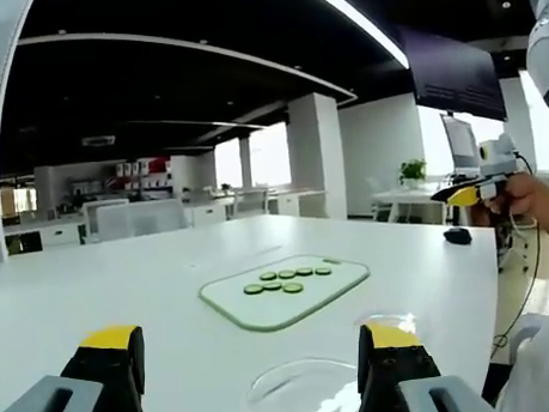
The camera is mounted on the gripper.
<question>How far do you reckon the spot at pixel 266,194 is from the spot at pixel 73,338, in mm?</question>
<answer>About 2934mm.</answer>
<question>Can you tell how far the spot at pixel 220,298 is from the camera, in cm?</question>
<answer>About 37.9cm from the camera.</answer>
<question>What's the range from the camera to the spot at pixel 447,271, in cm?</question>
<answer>Roughly 38.8cm from the viewpoint.</answer>
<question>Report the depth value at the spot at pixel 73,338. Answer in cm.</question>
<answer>That's 22.7cm.</answer>
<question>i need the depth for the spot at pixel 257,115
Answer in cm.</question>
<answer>548.9cm.</answer>
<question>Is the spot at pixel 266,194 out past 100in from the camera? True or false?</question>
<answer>True.</answer>
